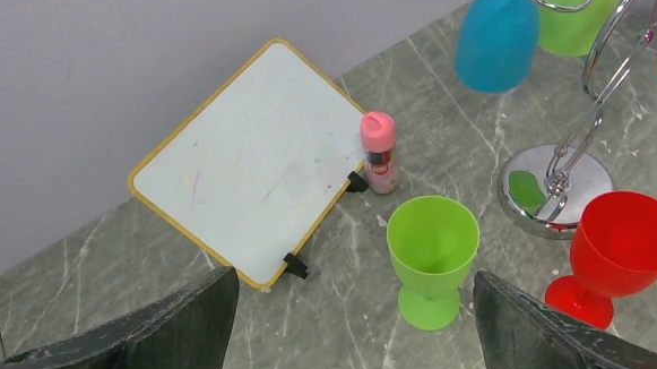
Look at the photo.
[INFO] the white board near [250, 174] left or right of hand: left
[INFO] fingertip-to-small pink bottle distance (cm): 40
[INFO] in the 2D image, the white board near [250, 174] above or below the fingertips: above
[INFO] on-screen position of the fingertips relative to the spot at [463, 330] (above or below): above
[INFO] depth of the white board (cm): 57
